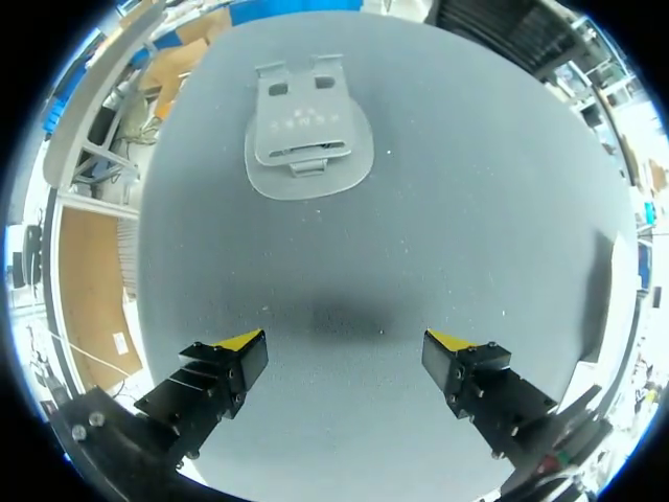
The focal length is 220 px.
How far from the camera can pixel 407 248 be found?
0.132 meters

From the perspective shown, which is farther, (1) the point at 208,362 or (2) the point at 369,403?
(2) the point at 369,403

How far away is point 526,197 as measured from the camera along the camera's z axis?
0.139 m

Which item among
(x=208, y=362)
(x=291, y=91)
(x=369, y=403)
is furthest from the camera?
(x=369, y=403)

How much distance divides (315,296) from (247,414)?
4.40 inches

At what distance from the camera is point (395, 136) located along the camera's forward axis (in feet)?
0.434

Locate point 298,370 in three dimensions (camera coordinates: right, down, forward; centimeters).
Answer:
(-3.0, 7.2, 12.7)

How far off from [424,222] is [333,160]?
0.070m

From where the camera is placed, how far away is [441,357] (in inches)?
3.24

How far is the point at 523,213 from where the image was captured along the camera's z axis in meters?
0.138

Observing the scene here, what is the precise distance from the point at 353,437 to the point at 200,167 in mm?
233

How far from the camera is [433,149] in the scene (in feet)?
0.439

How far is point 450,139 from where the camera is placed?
0.442ft

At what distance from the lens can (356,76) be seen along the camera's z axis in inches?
5.17

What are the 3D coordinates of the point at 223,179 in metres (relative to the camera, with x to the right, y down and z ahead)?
(-0.082, -0.054, 0.125)

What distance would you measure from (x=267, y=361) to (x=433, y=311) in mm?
107

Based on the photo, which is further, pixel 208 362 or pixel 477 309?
pixel 477 309

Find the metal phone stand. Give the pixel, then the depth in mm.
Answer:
(308, 137), 109 mm
